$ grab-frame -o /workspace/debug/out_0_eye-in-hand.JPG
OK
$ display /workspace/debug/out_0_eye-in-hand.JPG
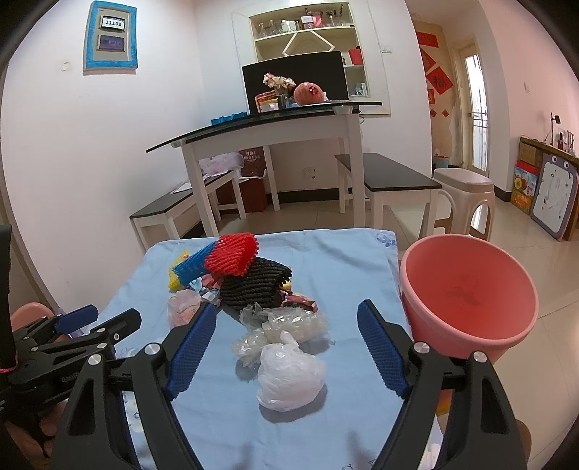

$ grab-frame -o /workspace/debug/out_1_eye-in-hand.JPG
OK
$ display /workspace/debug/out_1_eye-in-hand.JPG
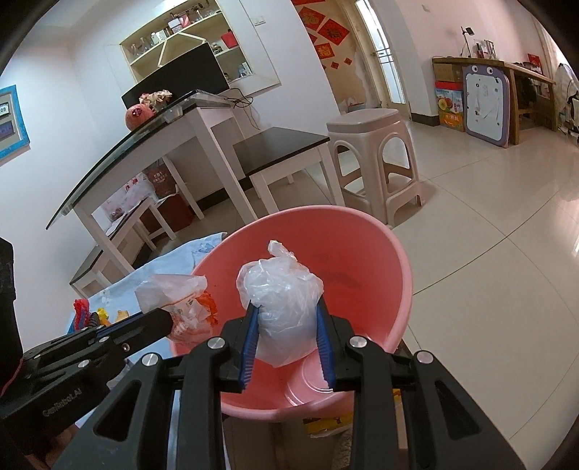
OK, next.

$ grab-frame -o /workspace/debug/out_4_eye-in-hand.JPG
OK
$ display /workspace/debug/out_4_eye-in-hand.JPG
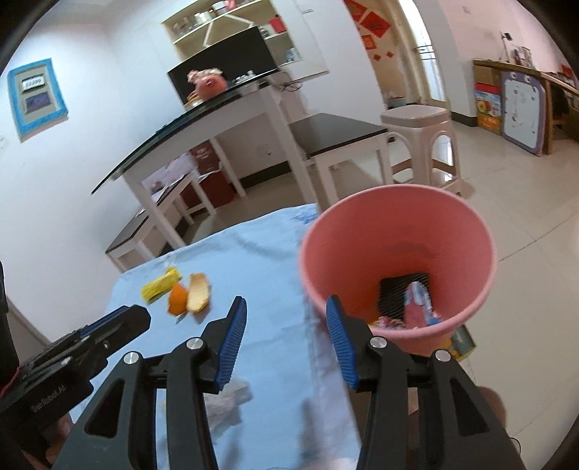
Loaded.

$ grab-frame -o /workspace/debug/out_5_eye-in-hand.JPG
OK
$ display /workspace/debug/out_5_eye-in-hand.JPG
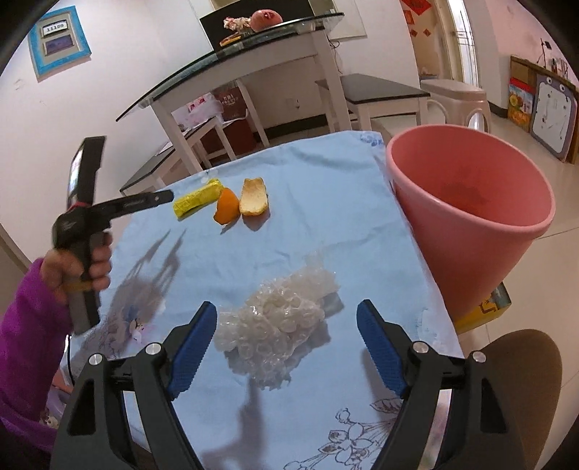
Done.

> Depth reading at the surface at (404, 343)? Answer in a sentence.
It's 7.4 cm away.
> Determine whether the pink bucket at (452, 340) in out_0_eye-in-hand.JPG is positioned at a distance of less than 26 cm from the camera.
Yes.
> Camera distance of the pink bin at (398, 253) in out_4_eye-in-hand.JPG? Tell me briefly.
33.7 cm.
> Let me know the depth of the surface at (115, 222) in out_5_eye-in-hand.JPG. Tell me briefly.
Looks like 92.1 cm.
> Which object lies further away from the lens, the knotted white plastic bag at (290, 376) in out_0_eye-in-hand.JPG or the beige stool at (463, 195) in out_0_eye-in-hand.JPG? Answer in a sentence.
The beige stool is the more distant one.
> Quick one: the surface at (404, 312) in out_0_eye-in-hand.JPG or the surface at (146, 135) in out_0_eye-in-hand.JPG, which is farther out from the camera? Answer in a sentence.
The surface at (146, 135) in out_0_eye-in-hand.JPG is the farther one.
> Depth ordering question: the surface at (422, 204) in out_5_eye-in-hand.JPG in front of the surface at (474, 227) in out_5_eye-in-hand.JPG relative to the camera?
No.
